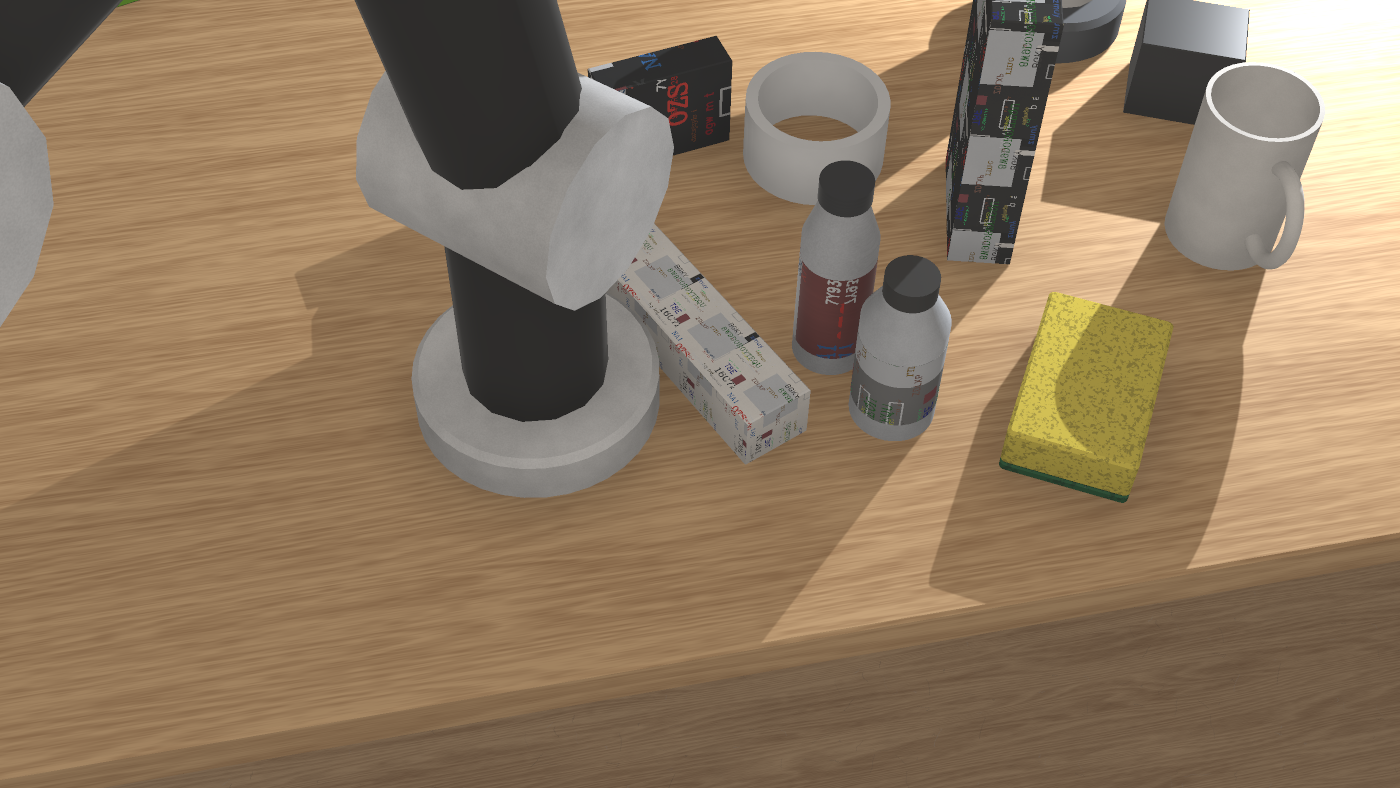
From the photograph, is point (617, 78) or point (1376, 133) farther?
point (1376, 133)

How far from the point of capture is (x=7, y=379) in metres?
1.013

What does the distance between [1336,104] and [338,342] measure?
2.230ft

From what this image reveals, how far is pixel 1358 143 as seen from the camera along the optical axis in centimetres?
115.3

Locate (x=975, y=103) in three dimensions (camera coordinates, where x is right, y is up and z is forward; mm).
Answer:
(155, 164, 982)

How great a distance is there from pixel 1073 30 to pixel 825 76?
177mm

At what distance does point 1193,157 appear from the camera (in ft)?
3.424

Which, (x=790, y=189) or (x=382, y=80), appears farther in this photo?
(x=790, y=189)

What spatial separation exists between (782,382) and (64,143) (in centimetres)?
51.3

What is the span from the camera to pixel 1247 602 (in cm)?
171.0

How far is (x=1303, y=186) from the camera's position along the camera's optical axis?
1.127 meters

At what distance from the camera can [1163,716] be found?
163.1 cm

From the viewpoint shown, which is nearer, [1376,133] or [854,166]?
[854,166]

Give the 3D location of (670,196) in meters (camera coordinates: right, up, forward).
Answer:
(-0.019, 0.126, 1.113)

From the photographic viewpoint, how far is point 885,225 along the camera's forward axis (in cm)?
110.0

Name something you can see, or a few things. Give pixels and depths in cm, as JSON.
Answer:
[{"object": "mug", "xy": [1245, 169], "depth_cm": 101.5}]

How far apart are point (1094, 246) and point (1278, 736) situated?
0.730 meters

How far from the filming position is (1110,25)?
1.183 m
